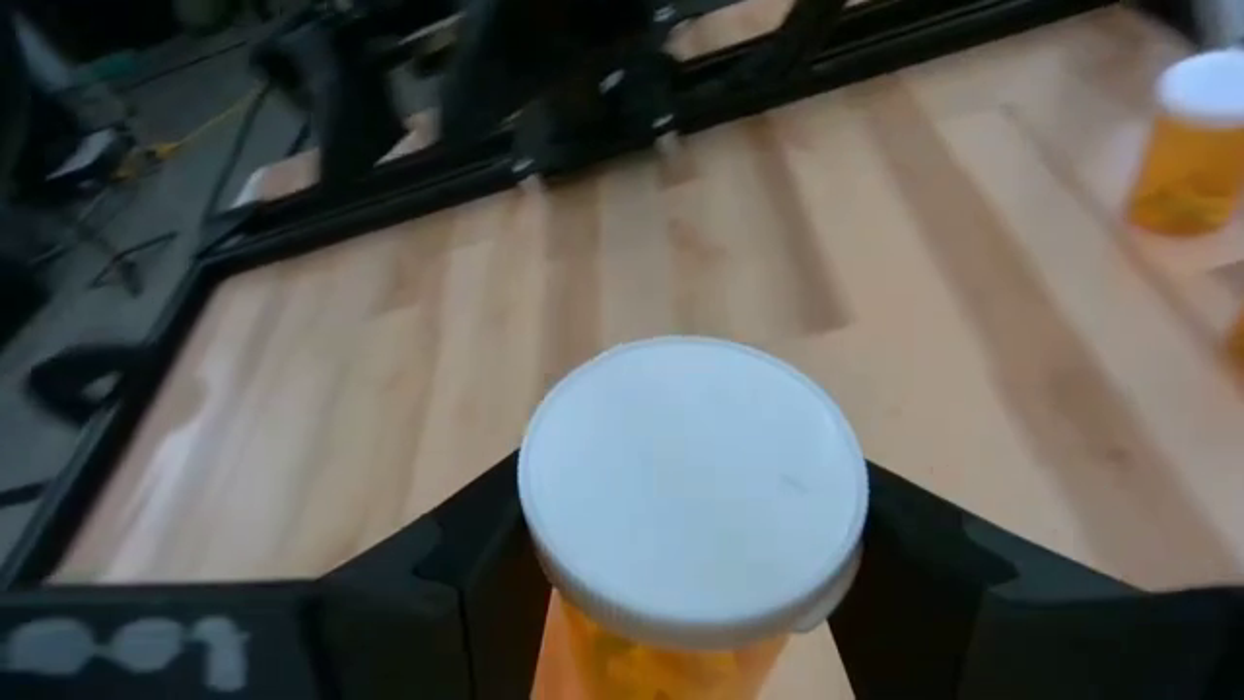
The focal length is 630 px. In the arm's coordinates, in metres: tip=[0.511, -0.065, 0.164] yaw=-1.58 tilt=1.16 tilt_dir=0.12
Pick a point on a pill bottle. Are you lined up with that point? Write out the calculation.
Pill bottle: pixel (692, 510)
Going straight down, the gripper lands at: (685, 468)
Offset right in the image ≈ 0.004 m
Offset up in the image ≈ -0.023 m
Image right, in the arm's axes = (cos(yaw), sin(yaw)) = (cos(-1.58), sin(-1.58)) = (-0.009, -1.000)
Image up, in the arm's axes = (-sin(yaw), cos(yaw)) = (1.000, -0.009)
Move = offset right · image right + offset up · image up = 0.004 · (-0.009, -1.000) + (-0.023) · (1.000, -0.009) = (-0.023, -0.004) m
Target = tip + move = (0.511, -0.065) + (-0.023, -0.004) = (0.488, -0.069) m
Distance to move = √((-0.023)² + (-0.004)²) = 0.023 m
Lined up (within 0.02 m)? 0.023 ≥ 0.02, so no
